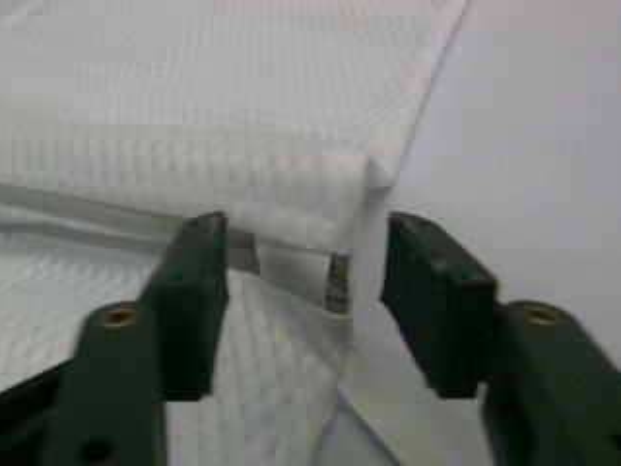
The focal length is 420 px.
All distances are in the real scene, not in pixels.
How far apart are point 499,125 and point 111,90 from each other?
193 mm

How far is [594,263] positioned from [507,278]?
29 mm

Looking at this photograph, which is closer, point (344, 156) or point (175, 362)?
point (175, 362)

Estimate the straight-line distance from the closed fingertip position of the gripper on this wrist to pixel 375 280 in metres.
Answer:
0.037

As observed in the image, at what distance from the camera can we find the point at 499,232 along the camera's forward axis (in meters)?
0.152

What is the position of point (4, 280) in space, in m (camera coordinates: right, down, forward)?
(-0.109, 0.017, 0.143)

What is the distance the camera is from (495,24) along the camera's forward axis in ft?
0.763

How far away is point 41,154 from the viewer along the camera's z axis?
14.3 centimetres

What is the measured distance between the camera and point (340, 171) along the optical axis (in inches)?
4.24

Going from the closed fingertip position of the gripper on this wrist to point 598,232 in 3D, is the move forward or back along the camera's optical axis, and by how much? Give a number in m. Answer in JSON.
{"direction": "forward", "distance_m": 0.036}

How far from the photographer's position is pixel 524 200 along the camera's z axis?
0.522 feet

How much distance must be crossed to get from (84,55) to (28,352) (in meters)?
0.202

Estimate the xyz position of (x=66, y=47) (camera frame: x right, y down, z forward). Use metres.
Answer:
(-0.153, -0.116, 0.253)

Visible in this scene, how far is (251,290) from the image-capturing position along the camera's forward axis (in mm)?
126

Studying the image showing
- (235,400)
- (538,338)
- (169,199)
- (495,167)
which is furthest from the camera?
(495,167)

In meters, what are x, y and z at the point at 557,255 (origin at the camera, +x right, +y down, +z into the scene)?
(0.081, 0.007, 0.144)

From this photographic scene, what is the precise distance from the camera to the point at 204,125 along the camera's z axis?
0.197 meters

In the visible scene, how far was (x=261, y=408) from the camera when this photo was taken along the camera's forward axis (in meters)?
0.097

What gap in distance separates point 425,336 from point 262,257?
5.8 cm

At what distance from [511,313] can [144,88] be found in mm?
211

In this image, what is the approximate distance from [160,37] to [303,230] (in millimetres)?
202

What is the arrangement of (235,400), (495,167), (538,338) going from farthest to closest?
(495,167)
(235,400)
(538,338)

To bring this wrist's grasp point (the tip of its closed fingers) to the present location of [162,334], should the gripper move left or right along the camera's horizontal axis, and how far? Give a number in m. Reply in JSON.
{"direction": "left", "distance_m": 0.027}

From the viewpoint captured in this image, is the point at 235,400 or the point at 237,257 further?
the point at 237,257

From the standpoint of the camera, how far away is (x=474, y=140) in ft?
0.591

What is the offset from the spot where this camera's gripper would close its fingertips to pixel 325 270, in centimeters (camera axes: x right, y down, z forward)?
(0.3, 0.4, 0.3)

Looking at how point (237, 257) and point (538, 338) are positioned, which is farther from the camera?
point (237, 257)
